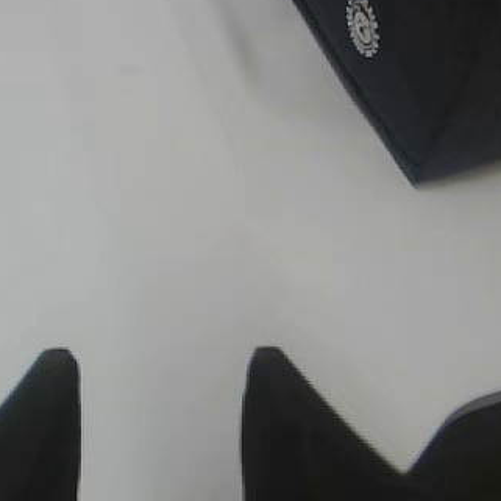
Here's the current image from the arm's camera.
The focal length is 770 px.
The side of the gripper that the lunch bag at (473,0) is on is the right.
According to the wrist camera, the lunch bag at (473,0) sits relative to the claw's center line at 37 mm up.
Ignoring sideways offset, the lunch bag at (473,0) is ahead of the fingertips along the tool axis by 242 mm.
